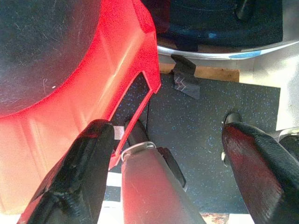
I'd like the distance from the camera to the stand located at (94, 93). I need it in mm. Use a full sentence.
Along the camera's viewing axis, the stand located at (94, 93) is 207 mm out.
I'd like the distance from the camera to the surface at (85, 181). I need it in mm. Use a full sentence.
Along the camera's viewing axis, the surface at (85, 181) is 60 mm out.
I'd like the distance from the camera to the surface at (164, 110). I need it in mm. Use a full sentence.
Along the camera's viewing axis, the surface at (164, 110) is 662 mm out.
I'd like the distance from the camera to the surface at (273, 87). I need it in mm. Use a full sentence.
Along the camera's viewing axis, the surface at (273, 87) is 693 mm out.
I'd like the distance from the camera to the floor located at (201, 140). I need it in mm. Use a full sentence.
Along the camera's viewing axis, the floor located at (201, 140) is 680 mm out.
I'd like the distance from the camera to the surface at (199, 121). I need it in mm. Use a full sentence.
Along the camera's viewing axis, the surface at (199, 121) is 675 mm out.
